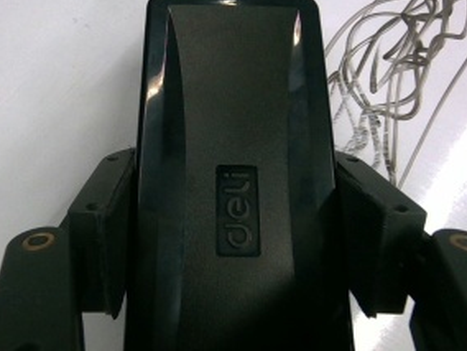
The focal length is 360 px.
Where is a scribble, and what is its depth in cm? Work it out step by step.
Location: (416, 20)
Edges: (352, 18), (458, 77)
Size in the image = √((458 − 352)² + (77 − 18)²) = 121 px
Real size ≈ 4.3 cm
Distance from the camera = focal length × real size / size in the image = 360 × 4.3 / 121 = 12.8 cm
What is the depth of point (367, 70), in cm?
13.0
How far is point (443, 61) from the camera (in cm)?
12.9
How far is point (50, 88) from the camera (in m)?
0.140
